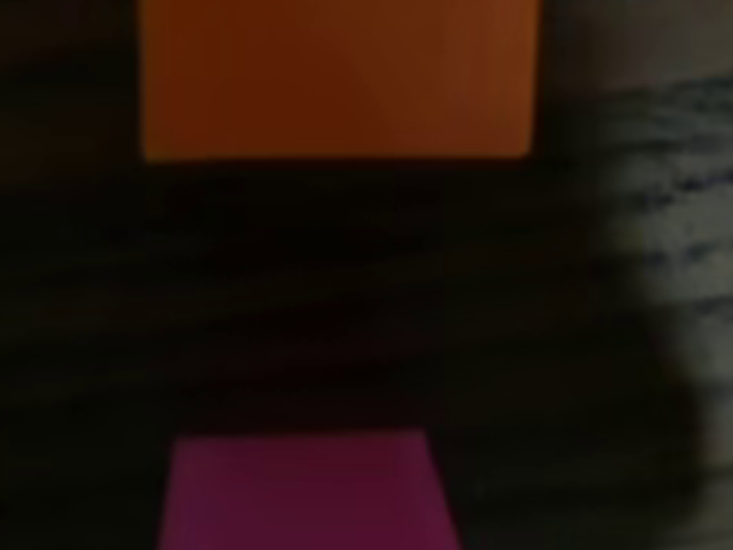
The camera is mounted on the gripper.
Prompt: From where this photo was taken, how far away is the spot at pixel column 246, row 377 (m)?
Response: around 0.101m

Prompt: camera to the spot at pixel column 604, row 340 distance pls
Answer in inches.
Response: around 4.1in

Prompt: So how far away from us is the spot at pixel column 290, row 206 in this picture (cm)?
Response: around 9.5cm

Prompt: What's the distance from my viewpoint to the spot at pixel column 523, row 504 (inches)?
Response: around 4.3in

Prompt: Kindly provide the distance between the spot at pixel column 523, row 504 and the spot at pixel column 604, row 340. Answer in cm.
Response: around 2.0cm

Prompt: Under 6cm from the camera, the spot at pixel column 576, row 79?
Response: no

